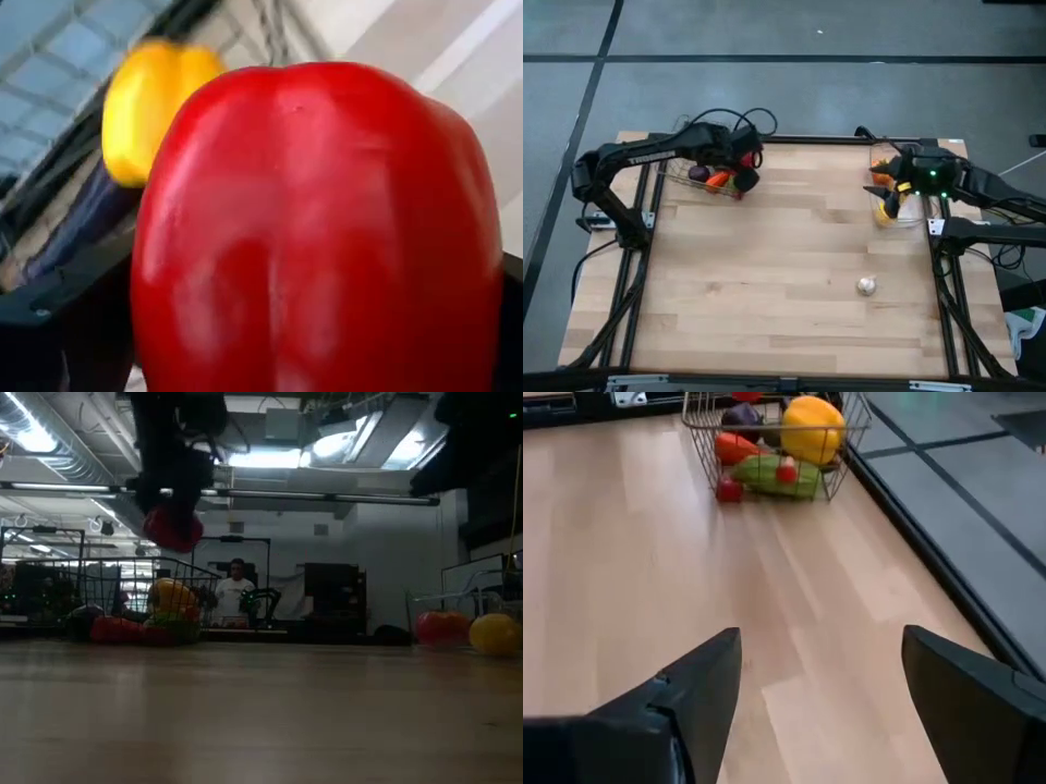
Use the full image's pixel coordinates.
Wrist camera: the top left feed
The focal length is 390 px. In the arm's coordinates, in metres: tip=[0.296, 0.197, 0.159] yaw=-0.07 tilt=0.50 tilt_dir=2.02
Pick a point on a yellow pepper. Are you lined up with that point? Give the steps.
Yellow pepper: pixel (146, 108)
Where the gripper would land: (288, 246)
Offset right in the image ≈ -0.082 m
Offset up in the image ≈ 0.060 m
Image right, in the arm's axes = (cos(yaw), sin(yaw)) = (cos(-0.07), sin(-0.07)) = (0.998, -0.070)
Image up, in the arm's axes = (-sin(yaw), cos(yaw)) = (0.070, 0.998)
Move = offset right × image right + offset up × image up = -0.082 × (0.998, -0.070) + 0.060 × (0.070, 0.998) = (-0.078, 0.066) m
Goal = tip + move = (0.296, 0.197) + (-0.078, 0.066) = (0.218, 0.263) m
Length of the move = √((-0.078)² + 0.066²) = 0.102 m
Lined up (within 0.02 m)? 0.102 ≥ 0.02, so no
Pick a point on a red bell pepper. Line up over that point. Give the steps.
Red bell pepper: pixel (316, 222)
Where the gripper would land: (288, 246)
Offset right in the image ≈ 0.013 m
Offset up in the image ≈ 0.008 m
Image right, in the arm's axes = (cos(yaw), sin(yaw)) = (cos(-0.07), sin(-0.07)) = (0.998, -0.070)
Image up, in the arm's axes = (-sin(yaw), cos(yaw)) = (0.070, 0.998)
Move = offset right × image right + offset up × image up = 0.013 × (0.998, -0.070) + 0.008 × (0.070, 0.998) = (0.014, 0.007) m
Goal = tip + move = (0.296, 0.197) + (0.014, 0.007) = (0.310, 0.204) m
Length of the move = √(0.014² + 0.007²) = 0.016 m
Already lined up (within 0.02 m)? 0.016 < 0.02, so yes
